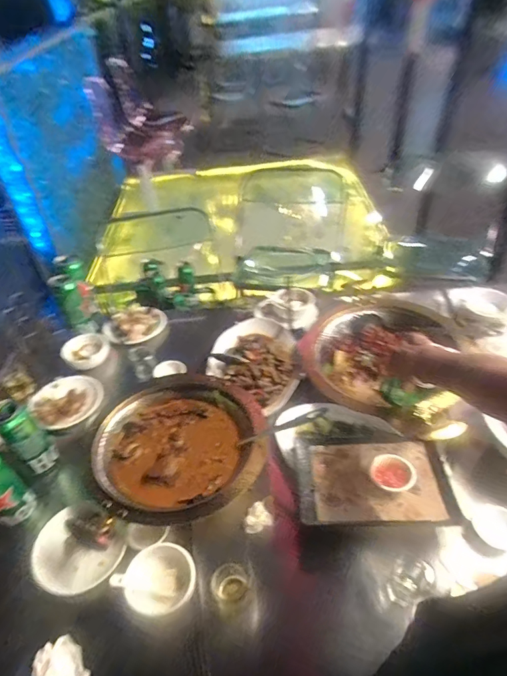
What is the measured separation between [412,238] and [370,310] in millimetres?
1264

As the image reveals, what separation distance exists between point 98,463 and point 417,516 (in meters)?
0.56

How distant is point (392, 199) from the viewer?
2020 millimetres

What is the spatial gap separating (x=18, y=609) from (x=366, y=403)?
2.412 ft

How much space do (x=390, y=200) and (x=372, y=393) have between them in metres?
1.43

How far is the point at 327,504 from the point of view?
0.67 m

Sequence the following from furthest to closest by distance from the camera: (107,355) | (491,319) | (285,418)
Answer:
(107,355) → (491,319) → (285,418)

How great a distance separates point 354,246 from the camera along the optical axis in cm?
258.8

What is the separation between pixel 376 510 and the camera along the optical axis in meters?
0.66

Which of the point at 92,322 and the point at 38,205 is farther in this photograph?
the point at 38,205

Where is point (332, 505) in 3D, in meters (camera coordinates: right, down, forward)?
(0.128, 0.277, 0.668)

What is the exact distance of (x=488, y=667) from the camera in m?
0.21

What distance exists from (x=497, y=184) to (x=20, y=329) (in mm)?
2082

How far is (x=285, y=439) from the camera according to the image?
0.81 meters

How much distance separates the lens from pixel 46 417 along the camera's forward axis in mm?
897

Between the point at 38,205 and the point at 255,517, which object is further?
the point at 38,205

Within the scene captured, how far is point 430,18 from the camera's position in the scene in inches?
93.16

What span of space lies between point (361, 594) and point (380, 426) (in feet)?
1.00

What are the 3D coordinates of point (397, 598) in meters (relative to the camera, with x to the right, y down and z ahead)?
(0.212, 0.385, 0.587)

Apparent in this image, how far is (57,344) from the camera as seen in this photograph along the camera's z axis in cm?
114.4

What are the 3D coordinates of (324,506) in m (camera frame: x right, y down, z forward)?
(0.115, 0.278, 0.664)

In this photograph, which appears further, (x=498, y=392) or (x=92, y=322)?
(x=92, y=322)

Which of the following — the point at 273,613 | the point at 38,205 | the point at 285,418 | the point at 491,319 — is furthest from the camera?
the point at 38,205
